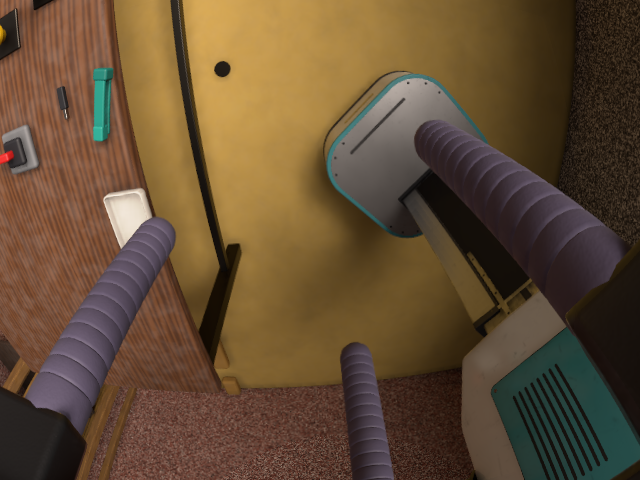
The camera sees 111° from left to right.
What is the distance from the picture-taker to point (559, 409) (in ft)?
0.746

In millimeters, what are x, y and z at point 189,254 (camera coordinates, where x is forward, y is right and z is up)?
(1502, -627, -70)

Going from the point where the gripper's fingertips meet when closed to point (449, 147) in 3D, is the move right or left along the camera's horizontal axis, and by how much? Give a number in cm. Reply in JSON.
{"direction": "right", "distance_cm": 3.9}

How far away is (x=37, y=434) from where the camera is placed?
4.2 cm

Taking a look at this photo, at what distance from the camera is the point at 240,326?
69.29 inches

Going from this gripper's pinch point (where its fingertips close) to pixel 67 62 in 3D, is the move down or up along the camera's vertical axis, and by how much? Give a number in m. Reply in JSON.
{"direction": "up", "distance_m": 0.324}

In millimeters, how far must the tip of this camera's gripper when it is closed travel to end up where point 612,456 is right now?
308

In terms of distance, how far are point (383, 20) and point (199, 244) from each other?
4.068ft

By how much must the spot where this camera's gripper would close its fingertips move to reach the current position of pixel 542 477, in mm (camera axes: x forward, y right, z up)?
(59, 209, -216)

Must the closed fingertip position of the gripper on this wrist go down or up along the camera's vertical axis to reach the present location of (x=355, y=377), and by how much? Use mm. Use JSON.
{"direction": "down", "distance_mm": 61}

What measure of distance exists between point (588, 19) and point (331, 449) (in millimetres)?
2576

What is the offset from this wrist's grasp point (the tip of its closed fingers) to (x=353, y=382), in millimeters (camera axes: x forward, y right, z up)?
(4, 18, -63)

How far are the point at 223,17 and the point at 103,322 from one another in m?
1.268

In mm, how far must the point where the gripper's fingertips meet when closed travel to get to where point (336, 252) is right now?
1392

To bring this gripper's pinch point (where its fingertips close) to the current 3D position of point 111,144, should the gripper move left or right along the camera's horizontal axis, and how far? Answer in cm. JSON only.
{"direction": "left", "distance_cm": 37.7}

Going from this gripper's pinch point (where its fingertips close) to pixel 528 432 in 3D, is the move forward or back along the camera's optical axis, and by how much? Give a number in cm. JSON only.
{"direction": "forward", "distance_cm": 10.1}

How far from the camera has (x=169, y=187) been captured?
1320mm

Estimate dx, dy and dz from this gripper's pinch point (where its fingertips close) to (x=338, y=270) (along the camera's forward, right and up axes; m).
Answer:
(1.443, 0.092, -0.143)

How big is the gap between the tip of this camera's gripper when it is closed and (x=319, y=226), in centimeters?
131.5

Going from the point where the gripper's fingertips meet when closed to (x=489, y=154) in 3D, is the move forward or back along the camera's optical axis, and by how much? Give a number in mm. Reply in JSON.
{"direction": "back", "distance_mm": 71}
